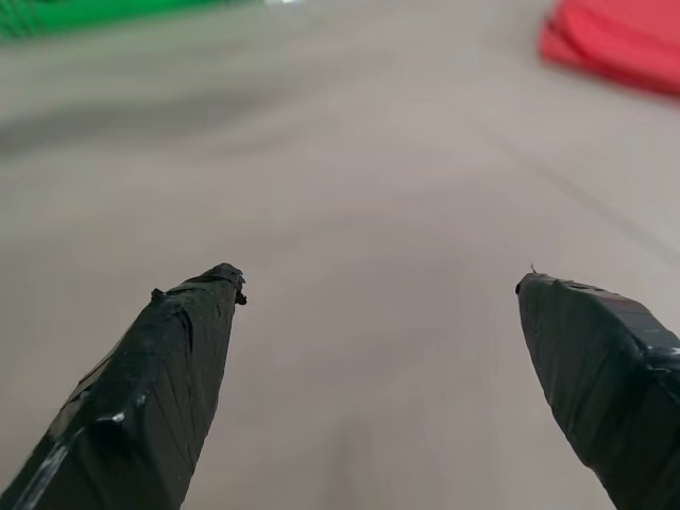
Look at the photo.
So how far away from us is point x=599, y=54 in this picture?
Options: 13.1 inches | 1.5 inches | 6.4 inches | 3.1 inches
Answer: 13.1 inches
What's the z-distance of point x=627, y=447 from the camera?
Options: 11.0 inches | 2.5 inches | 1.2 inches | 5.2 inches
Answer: 2.5 inches
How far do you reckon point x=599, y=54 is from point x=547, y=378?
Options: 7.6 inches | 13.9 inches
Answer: 13.9 inches
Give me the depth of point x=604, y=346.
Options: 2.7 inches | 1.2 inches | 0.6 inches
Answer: 2.7 inches
